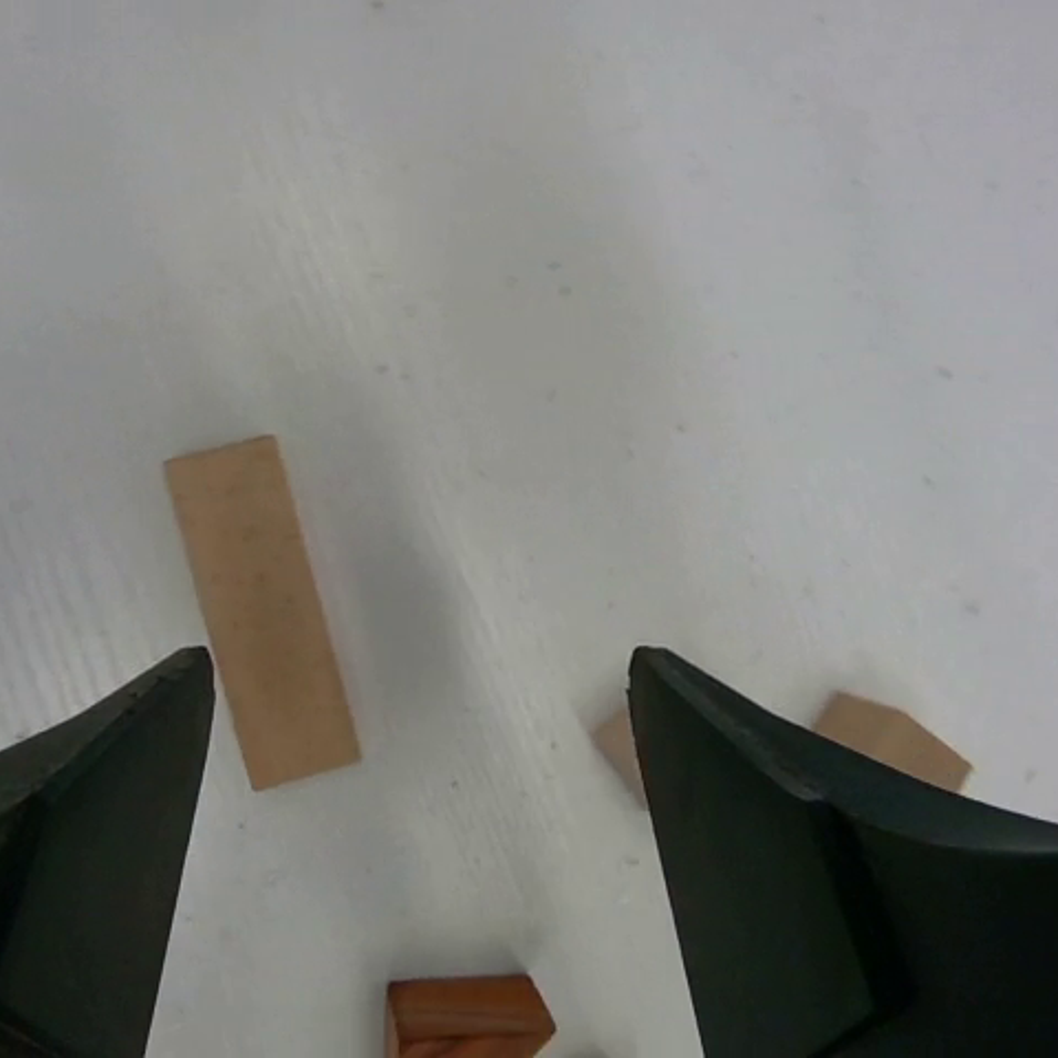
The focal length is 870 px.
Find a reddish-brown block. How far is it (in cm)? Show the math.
Position in the image: (472, 1017)
Endpoints: (386, 1016), (549, 1016)
Apparent size = 549 - 386 = 163 px
Real size ≈ 4.3 cm
Distance from the camera = focal length * real size / apparent size = 870 * 4.3 / 163 = 23.0 cm
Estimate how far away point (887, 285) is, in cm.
25.8
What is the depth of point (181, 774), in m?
0.13
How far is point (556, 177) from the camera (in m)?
0.24
